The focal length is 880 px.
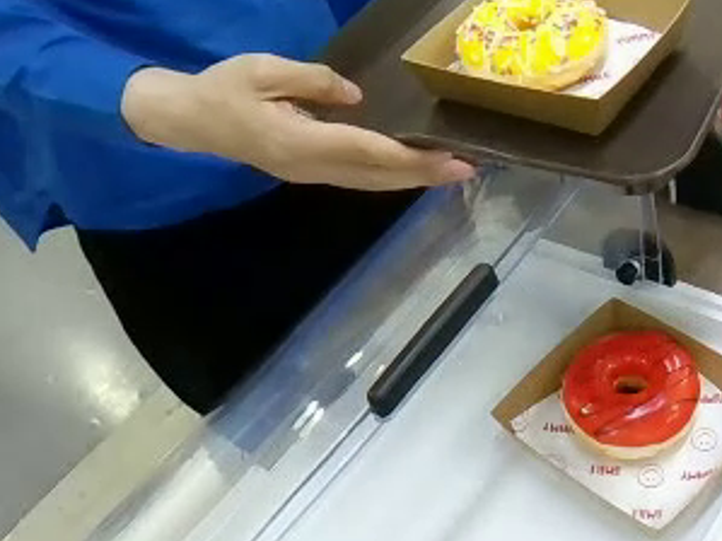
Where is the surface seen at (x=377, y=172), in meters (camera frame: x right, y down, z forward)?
(0.010, -0.053, 0.471)

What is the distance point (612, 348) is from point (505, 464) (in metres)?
0.104

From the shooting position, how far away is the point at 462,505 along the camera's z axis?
0.548 m

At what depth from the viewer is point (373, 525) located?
554 mm

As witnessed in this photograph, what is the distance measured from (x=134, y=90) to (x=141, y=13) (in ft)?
0.587

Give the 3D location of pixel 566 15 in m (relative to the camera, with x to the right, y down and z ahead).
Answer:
(0.129, -0.158, 0.519)

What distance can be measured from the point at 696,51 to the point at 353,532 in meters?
0.379

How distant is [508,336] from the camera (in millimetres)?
639

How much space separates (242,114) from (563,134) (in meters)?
0.185

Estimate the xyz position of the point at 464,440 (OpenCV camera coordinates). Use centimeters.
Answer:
(7.2, 11.4, 58.3)

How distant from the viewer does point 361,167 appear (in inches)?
18.41

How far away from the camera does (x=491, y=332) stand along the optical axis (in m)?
0.645

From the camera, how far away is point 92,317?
2.282 metres

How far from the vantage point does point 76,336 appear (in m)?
2.245

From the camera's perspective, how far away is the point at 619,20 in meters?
0.543

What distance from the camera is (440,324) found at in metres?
0.407

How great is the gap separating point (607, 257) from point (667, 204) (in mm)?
133
